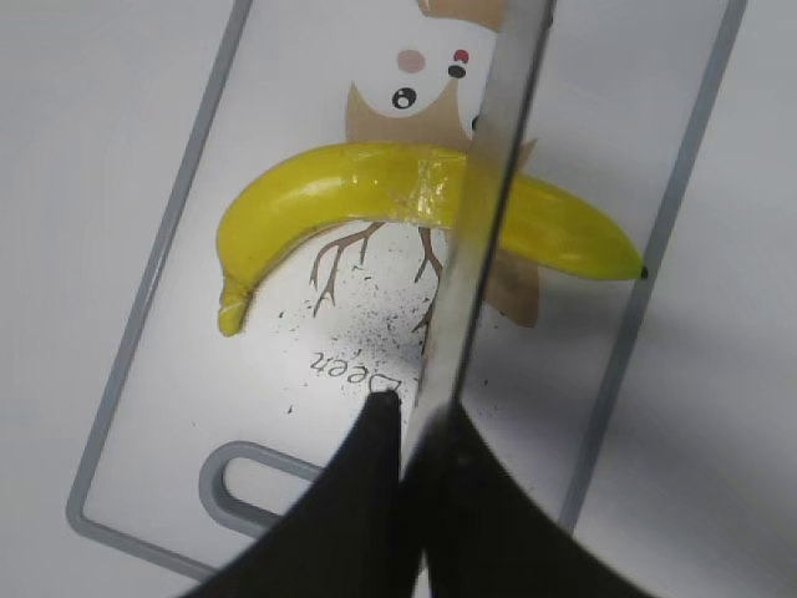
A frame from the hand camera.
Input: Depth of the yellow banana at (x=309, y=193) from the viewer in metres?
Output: 0.254 m
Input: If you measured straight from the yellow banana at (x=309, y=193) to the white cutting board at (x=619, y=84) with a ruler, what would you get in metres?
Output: 0.148 m
